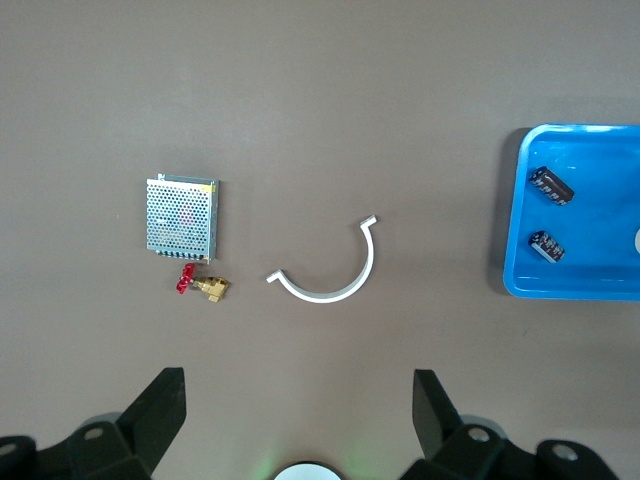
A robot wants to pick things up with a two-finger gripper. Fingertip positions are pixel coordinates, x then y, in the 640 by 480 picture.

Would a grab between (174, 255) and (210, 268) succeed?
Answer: No

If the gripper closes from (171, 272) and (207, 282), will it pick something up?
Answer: Yes

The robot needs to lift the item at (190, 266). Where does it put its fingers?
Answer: [[178, 272], [200, 279]]

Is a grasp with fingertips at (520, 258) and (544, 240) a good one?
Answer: No

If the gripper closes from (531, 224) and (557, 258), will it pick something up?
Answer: Yes

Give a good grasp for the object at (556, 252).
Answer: [[528, 256], [553, 233]]

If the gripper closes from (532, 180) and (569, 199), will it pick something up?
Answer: No

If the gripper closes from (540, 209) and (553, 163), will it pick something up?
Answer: Yes

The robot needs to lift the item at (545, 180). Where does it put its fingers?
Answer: [[534, 197], [557, 173]]

